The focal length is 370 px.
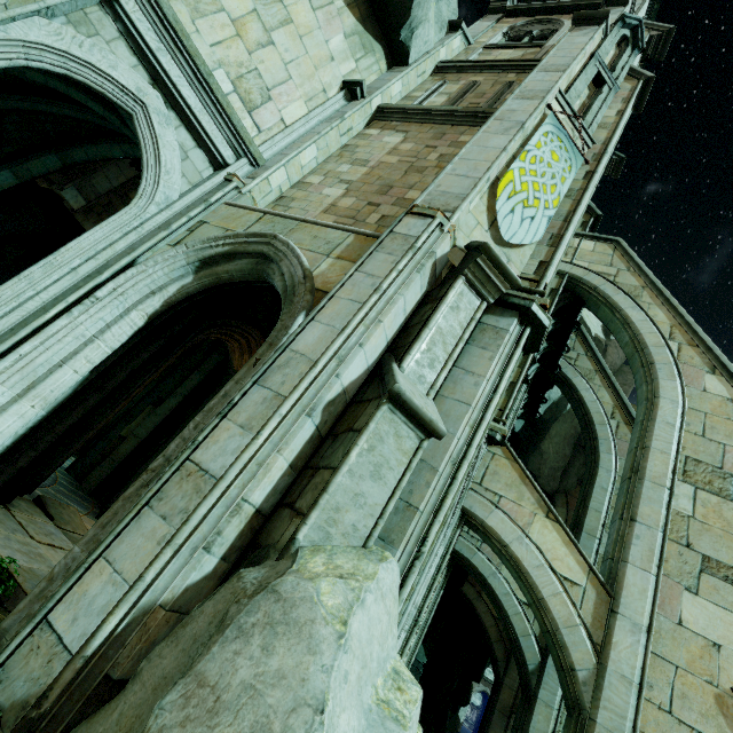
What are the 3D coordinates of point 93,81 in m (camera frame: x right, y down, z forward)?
(-4.37, -4.55, 5.86)

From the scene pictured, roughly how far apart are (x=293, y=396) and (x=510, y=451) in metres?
6.65

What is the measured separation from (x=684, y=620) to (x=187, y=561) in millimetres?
8231

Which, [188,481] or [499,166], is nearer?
[188,481]

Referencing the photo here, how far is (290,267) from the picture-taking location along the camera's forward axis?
527 cm

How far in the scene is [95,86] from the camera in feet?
19.4

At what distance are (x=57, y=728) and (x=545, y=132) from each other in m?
10.4

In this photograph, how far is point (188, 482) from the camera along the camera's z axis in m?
3.26

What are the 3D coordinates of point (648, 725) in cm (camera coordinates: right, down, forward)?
(436, 555, 566)

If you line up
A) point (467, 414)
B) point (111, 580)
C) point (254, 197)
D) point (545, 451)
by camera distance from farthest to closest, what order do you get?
point (545, 451) > point (254, 197) > point (467, 414) > point (111, 580)

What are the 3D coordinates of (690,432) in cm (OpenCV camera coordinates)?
(731, 149, 828)

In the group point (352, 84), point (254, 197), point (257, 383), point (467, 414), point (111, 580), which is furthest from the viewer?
point (352, 84)

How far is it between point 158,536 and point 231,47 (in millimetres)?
8789

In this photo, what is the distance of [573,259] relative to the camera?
40.2 feet

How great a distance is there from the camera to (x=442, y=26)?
1150 cm

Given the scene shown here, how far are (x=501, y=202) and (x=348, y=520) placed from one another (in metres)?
5.61

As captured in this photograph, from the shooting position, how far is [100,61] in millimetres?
5781

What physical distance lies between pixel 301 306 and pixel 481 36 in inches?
581

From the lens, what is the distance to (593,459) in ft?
40.7

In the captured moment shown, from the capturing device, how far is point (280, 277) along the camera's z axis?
17.9 feet

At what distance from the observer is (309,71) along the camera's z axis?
8523 mm

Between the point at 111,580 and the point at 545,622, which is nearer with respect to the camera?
the point at 111,580

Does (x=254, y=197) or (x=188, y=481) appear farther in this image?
(x=254, y=197)
